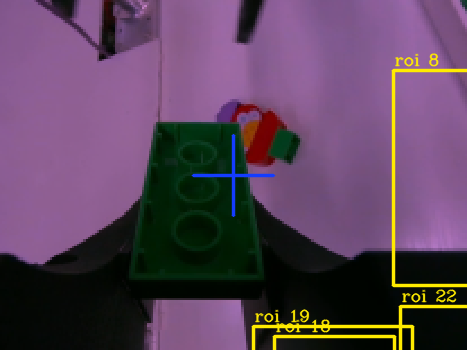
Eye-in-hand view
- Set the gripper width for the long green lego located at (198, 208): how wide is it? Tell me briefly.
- The long green lego located at (198, 208) measures 3.2 cm across.
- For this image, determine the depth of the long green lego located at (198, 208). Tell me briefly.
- The z-distance from the camera to the long green lego located at (198, 208) is 9.6 cm.
